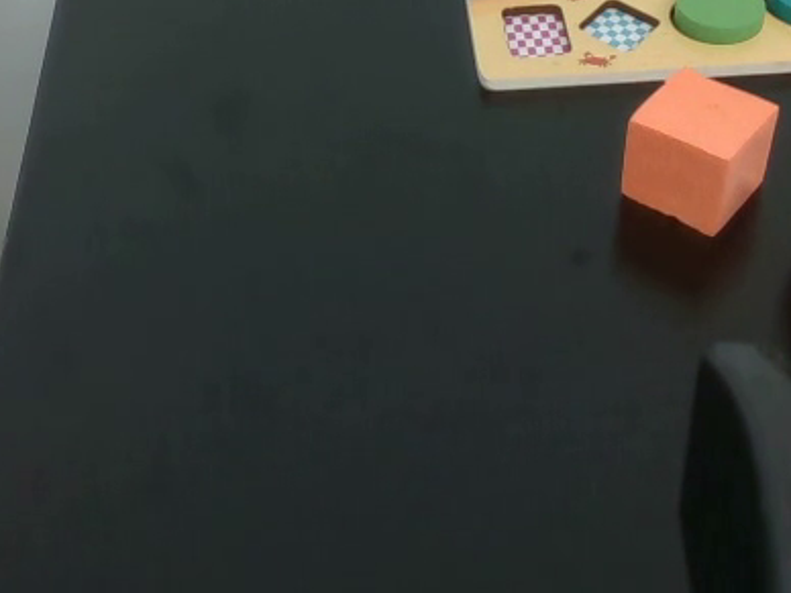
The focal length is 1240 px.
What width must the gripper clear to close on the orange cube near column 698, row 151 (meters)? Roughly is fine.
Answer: about 0.05 m
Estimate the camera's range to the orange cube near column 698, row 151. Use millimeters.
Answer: about 395 mm
